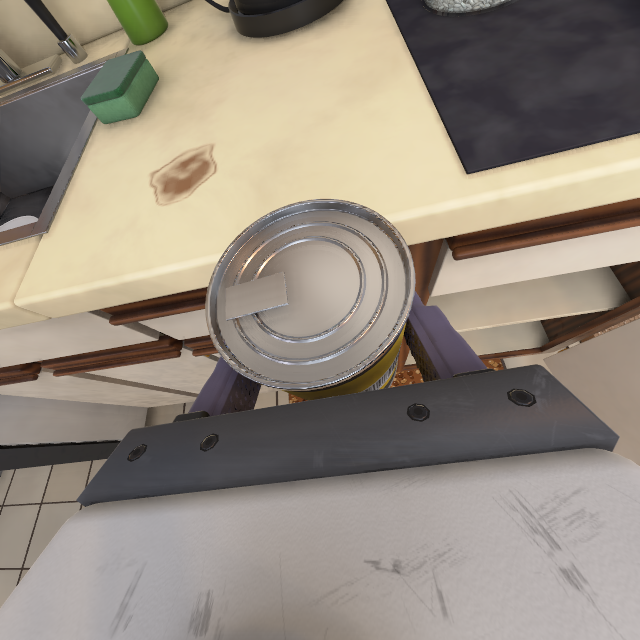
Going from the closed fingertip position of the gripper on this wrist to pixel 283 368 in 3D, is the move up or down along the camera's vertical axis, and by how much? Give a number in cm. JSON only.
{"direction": "down", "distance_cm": 1.8}

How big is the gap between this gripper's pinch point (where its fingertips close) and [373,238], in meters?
0.065

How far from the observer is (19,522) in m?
1.124

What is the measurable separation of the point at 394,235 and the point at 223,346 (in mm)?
71

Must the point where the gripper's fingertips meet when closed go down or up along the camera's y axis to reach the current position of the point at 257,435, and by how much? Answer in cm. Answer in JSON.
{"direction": "down", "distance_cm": 3.1}

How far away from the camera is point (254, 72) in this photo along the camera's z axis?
32.4cm

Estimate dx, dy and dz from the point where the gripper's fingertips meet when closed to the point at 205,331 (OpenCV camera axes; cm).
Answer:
(-18.7, 2.1, 25.4)

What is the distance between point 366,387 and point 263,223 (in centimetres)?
8.1

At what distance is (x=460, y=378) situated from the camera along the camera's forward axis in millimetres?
61

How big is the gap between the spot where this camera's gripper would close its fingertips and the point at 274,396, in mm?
1014

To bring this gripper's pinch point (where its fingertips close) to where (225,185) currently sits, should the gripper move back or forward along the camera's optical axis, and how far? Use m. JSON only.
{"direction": "forward", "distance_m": 0.097}

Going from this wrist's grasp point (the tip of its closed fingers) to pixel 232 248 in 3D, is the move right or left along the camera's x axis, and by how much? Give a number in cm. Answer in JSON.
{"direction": "left", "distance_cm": 4.1}

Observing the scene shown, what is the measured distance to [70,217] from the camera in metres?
0.289

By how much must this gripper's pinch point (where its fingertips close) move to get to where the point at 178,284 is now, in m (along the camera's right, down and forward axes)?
(-0.141, -0.031, 0.092)

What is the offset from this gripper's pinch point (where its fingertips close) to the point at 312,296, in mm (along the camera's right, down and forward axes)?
(-8, -6, -62)

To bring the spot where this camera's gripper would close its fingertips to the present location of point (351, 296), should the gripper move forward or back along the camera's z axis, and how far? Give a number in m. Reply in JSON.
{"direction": "back", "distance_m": 0.065}

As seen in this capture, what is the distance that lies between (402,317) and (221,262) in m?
0.072

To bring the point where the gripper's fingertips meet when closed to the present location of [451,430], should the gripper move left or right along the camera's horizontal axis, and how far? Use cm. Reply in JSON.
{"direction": "right", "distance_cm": 2.0}

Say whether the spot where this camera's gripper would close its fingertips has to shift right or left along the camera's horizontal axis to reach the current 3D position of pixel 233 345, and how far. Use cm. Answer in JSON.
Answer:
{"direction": "left", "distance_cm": 3.6}

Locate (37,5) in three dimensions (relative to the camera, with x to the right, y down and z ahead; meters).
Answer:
(-0.470, -0.523, 0.427)
